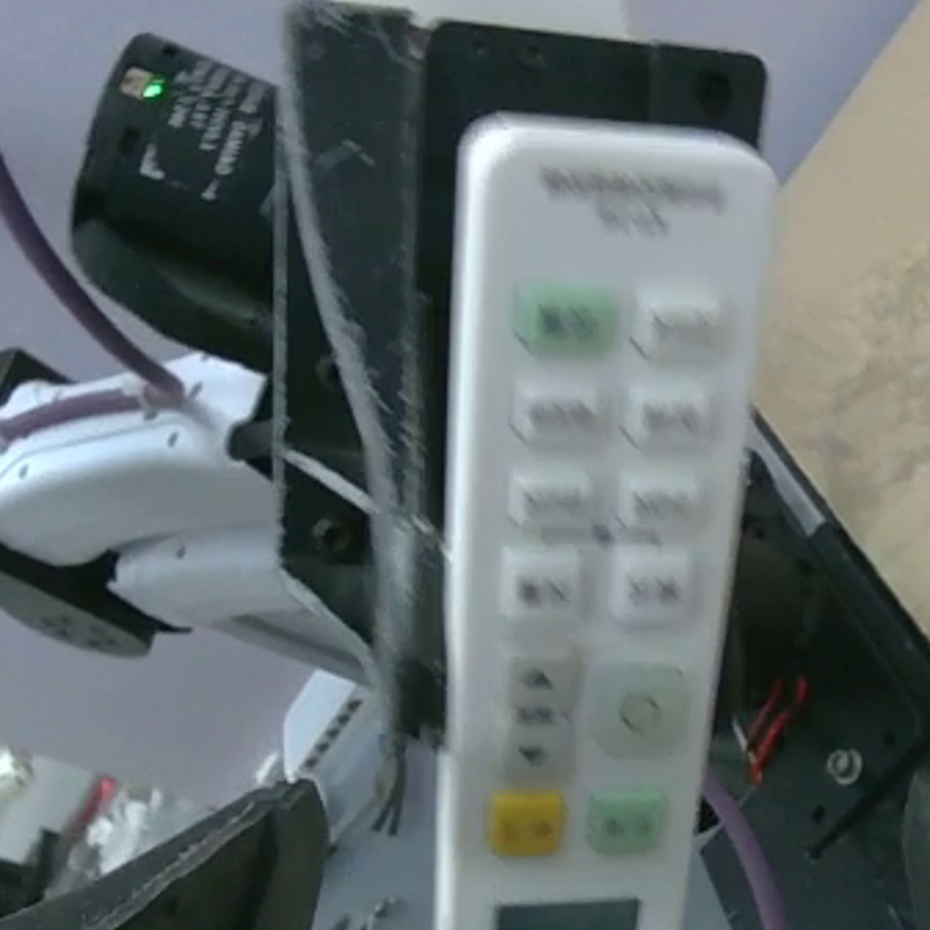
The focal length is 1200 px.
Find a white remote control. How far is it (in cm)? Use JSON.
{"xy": [619, 213], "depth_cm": 13.3}
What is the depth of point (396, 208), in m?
0.189
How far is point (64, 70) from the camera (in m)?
0.573
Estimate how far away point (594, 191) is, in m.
0.132
